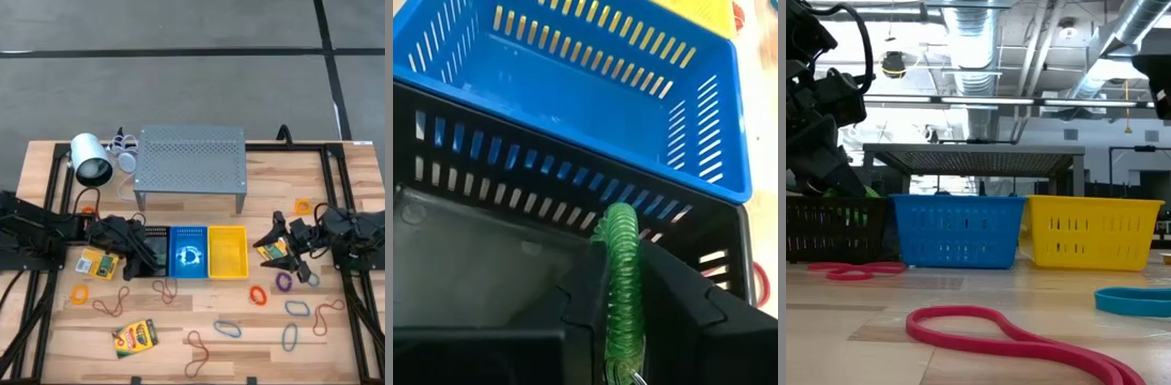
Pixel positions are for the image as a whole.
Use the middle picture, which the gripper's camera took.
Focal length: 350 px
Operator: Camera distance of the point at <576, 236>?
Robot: 6.8 inches
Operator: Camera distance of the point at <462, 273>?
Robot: 5.7 inches
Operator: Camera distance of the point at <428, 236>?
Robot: 5.8 inches
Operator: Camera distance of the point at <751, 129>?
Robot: 10.5 inches
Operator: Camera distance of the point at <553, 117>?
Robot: 8.0 inches
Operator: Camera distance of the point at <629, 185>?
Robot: 5.6 inches
